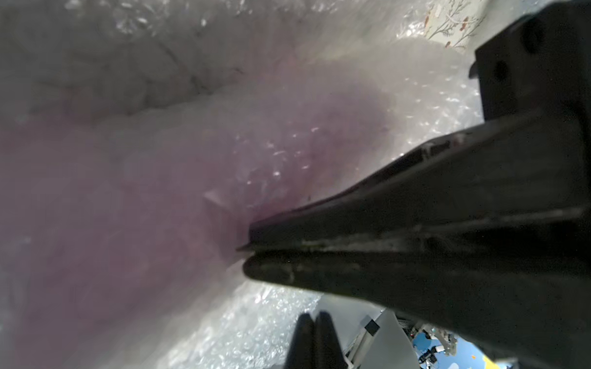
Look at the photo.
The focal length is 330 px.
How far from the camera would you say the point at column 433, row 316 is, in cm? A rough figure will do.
Approximately 7cm
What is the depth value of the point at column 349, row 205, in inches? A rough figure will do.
Approximately 3in
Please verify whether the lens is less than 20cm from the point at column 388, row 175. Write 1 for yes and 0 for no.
1
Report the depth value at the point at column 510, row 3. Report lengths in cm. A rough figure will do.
Approximately 27cm
